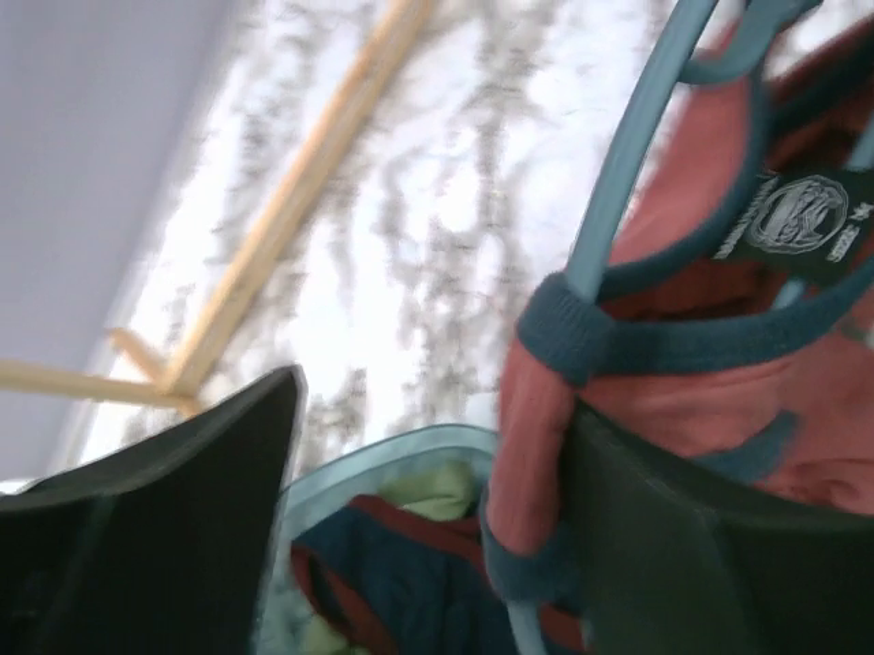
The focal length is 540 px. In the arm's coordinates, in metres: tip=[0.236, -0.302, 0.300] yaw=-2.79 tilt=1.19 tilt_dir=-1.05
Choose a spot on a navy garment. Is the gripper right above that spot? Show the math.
Navy garment: pixel (392, 576)
Going straight down, the gripper lands at: (576, 455)
Error right in the image ~ -0.124 m
Error up in the image ~ -0.082 m
Image right, in the arm's axes = (cos(yaw), sin(yaw)) = (cos(-2.79), sin(-2.79)) = (-0.939, -0.344)
Image up, in the arm's axes = (-sin(yaw), cos(yaw)) = (0.344, -0.939)
Move = error right * image right + error up * image up = -0.124 * (-0.939, -0.344) + (-0.082) * (0.344, -0.939) = (0.088, 0.120) m
New position = tip + move = (0.236, -0.302) + (0.088, 0.120) = (0.324, -0.182) m
Length of the move = sqrt(0.088**2 + 0.120**2) = 0.149 m
Lined up (within 0.02 m)? 0.149 >= 0.02, so no
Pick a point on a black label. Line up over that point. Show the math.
Black label: pixel (806, 224)
Going straight down, the gripper lands at: (576, 455)
Error right in the image ~ 0.111 m
Error up in the image ~ 0.055 m
Image right, in the arm's axes = (cos(yaw), sin(yaw)) = (cos(-2.79), sin(-2.79)) = (-0.939, -0.344)
Image up, in the arm's axes = (-sin(yaw), cos(yaw)) = (0.344, -0.939)
Move = error right * image right + error up * image up = 0.111 * (-0.939, -0.344) + 0.055 * (0.344, -0.939) = (-0.085, -0.090) m
New position = tip + move = (0.236, -0.302) + (-0.085, -0.090) = (0.151, -0.392) m
Length of the move = sqrt((-0.085)**2 + (-0.090)**2) = 0.124 m
Lined up already (within 0.02 m)? 0.124 >= 0.02, so no
